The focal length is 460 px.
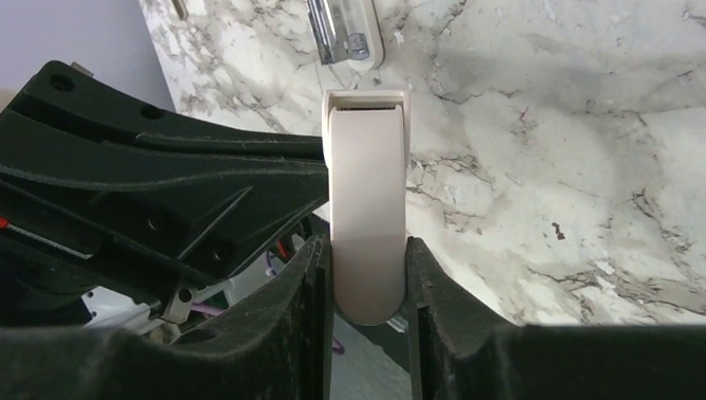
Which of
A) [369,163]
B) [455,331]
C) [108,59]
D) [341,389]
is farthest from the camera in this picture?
[108,59]

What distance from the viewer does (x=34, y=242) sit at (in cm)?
17.6

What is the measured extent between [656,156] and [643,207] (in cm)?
2.4

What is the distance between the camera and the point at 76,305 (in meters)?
0.266

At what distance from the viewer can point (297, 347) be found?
0.270ft

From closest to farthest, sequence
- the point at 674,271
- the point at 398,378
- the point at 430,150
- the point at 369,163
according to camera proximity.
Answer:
the point at 369,163
the point at 674,271
the point at 430,150
the point at 398,378

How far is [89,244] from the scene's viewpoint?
17.8cm

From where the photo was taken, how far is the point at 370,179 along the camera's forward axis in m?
0.127

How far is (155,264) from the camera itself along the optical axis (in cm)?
20.2

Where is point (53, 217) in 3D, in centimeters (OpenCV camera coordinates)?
(-10.8, 0.6, 17.3)

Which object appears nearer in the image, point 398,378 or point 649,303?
point 649,303

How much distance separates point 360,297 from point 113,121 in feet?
0.385

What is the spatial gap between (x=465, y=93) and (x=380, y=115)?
0.119m

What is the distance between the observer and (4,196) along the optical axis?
0.166 meters

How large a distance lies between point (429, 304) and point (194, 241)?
0.434 feet

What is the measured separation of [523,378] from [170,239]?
0.598 feet

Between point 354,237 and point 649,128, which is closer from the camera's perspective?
point 354,237

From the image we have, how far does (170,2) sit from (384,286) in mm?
453

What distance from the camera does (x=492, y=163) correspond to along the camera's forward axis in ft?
0.765

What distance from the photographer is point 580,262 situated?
215mm

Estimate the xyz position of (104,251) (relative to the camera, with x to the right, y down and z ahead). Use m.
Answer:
(-0.099, 0.020, 0.192)

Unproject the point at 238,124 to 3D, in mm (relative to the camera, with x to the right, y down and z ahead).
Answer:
(-121, -81, 497)
